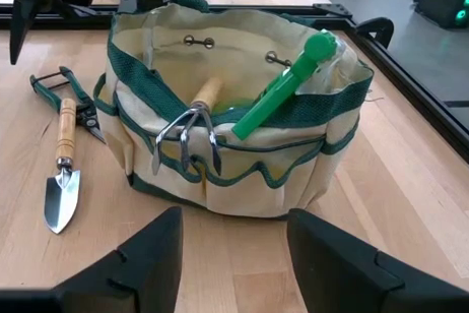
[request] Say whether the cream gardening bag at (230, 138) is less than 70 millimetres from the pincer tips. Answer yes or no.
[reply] No
